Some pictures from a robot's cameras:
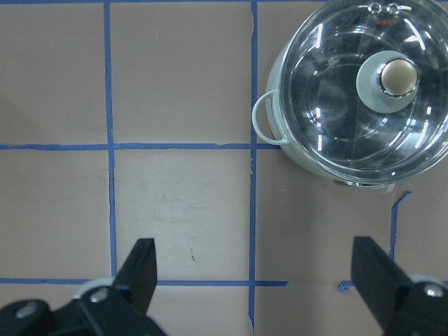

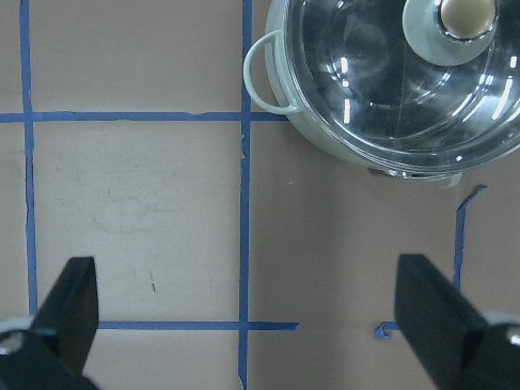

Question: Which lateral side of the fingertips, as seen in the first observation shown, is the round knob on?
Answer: Right.

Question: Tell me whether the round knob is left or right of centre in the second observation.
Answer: Right.

